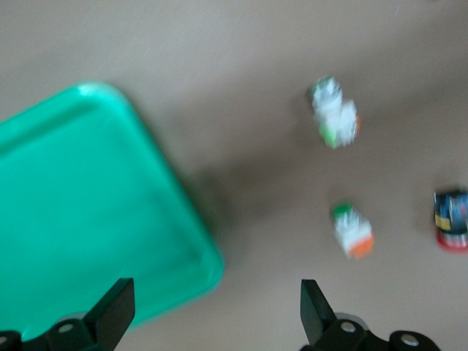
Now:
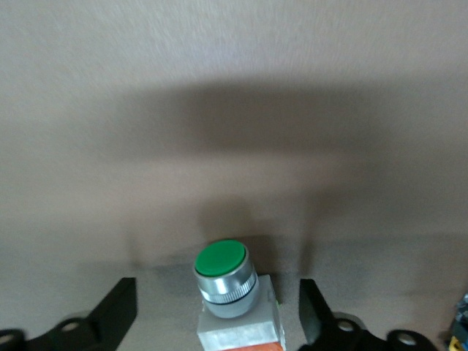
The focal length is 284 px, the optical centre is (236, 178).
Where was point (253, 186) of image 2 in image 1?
[346, 177]
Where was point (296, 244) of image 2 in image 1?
[366, 194]
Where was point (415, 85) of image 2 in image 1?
[392, 127]
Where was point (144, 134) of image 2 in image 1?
[306, 171]
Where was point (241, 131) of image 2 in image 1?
[339, 160]
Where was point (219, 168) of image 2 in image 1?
[333, 175]
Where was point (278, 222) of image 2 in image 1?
[358, 188]
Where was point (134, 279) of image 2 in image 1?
on the gripper
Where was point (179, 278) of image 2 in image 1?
[323, 225]
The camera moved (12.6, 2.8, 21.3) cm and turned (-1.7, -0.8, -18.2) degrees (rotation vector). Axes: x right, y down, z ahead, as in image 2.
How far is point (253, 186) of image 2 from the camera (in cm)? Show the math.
Same point in image 1: (346, 177)
Lens distortion: small
Without the rotation = (346, 177) rotated by (1.7, 0.8, 18.2) degrees = (346, 204)
Shift in x = 346 - 253 = 93 px
Pixels from centre = 346 - 236 = 110 px
Depth = (focal length * move right - pixels from centre * move ahead) / shift = (284 * 12.6 - 110 * 21.3) / 93 = (3578.4 - 2343) / 93 = 1235.4 / 93 = 13.3 cm
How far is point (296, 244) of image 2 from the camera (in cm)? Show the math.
Same point in image 1: (366, 194)
Lens distortion: small
Without the rotation = (366, 194) rotated by (1.7, 0.8, 18.2) degrees = (360, 226)
Shift in x = 360 - 296 = 64 px
Pixels from centre = 360 - 236 = 124 px
Depth = (focal length * move right - pixels from centre * move ahead) / shift = (284 * 12.6 - 124 * 21.3) / 64 = (3578.4 - 2641.2) / 64 = 937.2 / 64 = 14.6 cm
